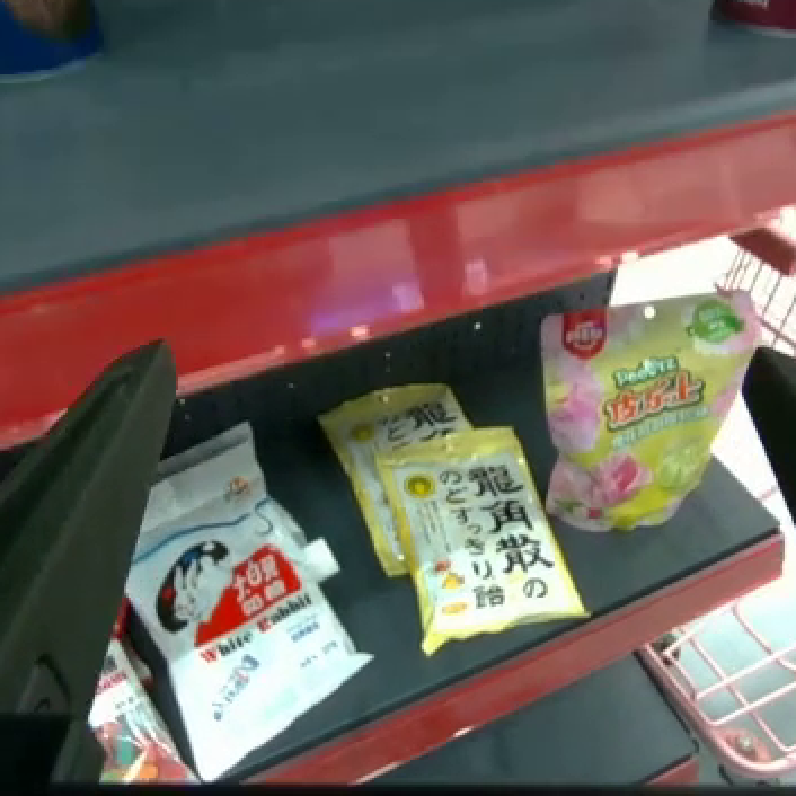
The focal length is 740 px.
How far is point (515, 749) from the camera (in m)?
0.89
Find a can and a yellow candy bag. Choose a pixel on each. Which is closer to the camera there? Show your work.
Can: pixel (16, 30), depth ≈ 29.8 cm
Yellow candy bag: pixel (483, 551), depth ≈ 59.9 cm
Compare the depths: 29.8 < 59.9
Closer to the camera: can
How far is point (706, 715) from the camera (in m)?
0.93
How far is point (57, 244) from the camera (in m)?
0.21
